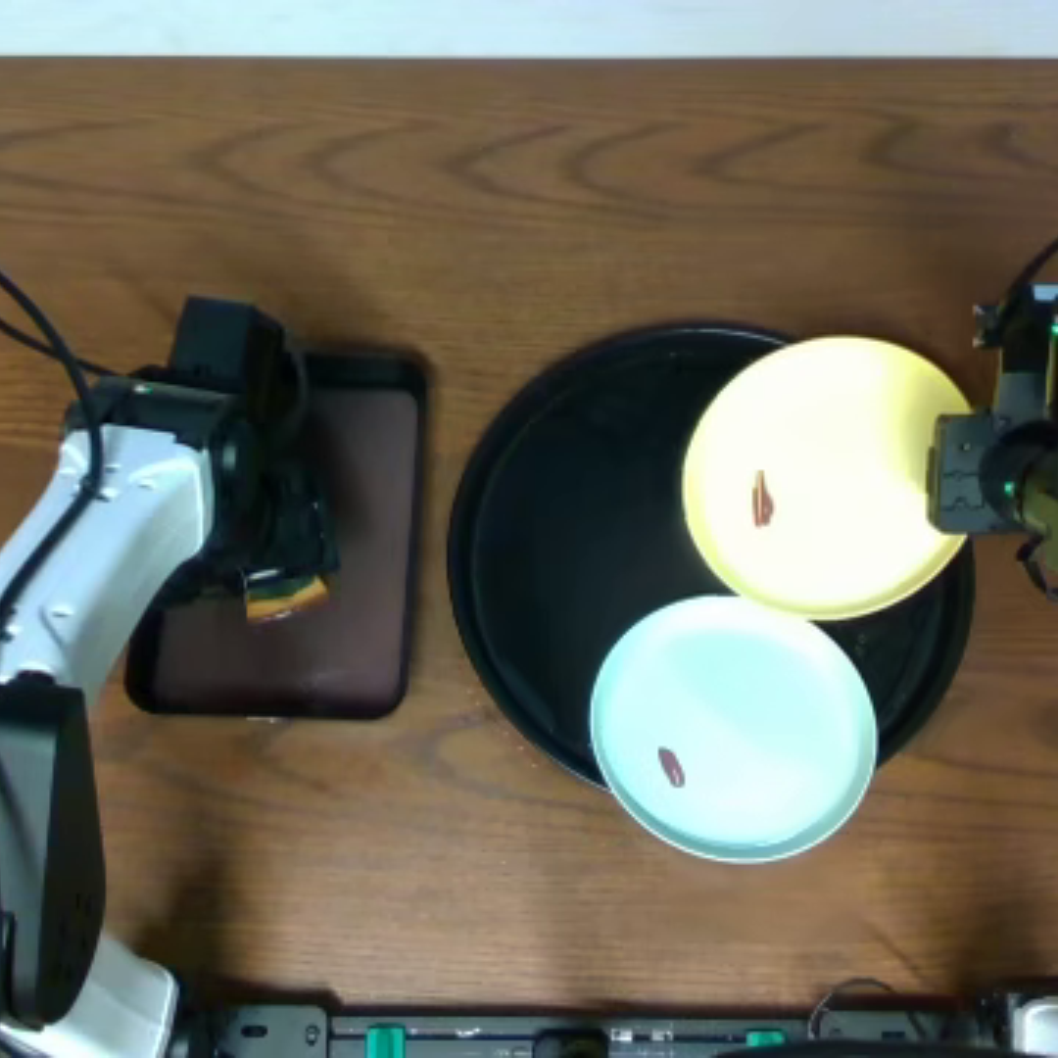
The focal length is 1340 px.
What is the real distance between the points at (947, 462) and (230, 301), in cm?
39.3
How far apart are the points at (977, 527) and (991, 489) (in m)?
0.027
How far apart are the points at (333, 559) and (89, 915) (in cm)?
35.0
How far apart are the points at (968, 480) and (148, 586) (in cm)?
43.6
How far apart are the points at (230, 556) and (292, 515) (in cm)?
5.9
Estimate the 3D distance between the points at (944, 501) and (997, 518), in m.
0.031
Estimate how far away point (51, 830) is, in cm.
44.7
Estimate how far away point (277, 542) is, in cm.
80.2
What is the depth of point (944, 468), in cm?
72.4
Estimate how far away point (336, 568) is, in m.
0.818
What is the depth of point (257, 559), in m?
0.789
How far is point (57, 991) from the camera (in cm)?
47.4
